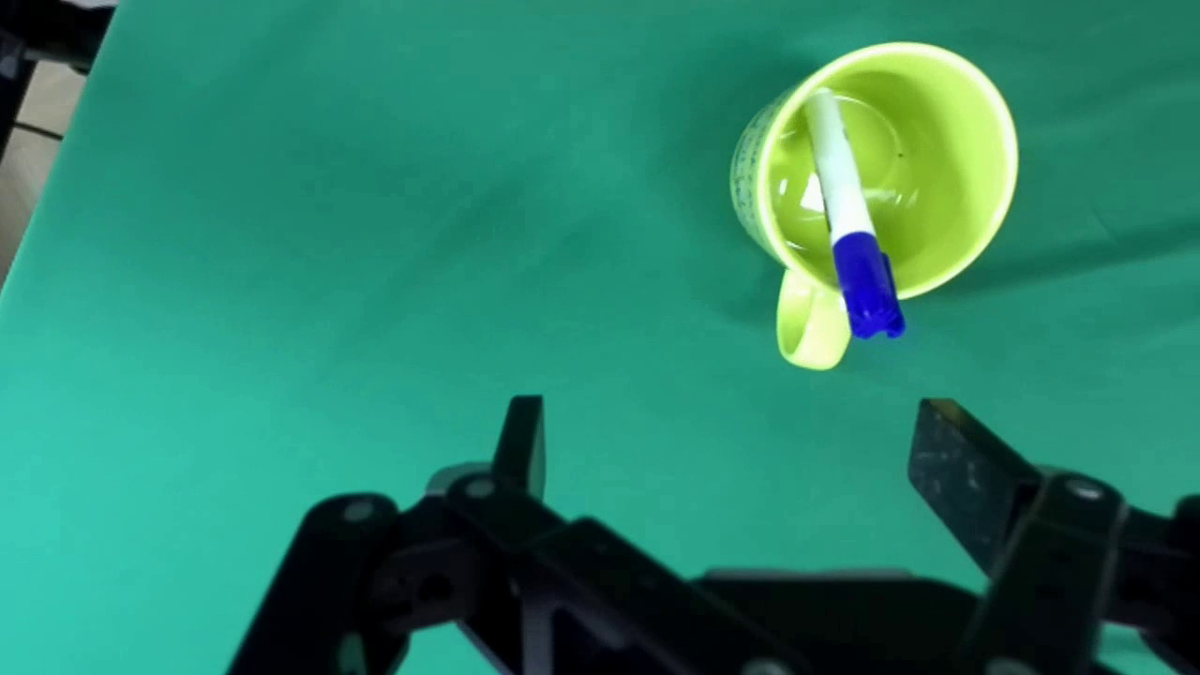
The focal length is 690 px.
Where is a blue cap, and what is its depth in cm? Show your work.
Location: (867, 284)
Endpoints: (843, 293), (893, 280)
Span in pixels = √((893 − 843)² + (293 − 280)²) = 52 px
Real span ≈ 1.6 cm
Distance from the camera = focal length × real span / span in pixels = 690 × 1.6 / 52 = 21.2 cm
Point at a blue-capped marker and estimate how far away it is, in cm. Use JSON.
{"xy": [847, 211], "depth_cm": 25.0}
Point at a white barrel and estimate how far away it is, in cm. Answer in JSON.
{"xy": [836, 164], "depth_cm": 26.7}
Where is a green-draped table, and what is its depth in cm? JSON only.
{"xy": [722, 483], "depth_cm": 36.8}
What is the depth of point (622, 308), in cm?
34.8
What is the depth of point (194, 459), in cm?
37.8
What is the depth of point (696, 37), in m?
0.316
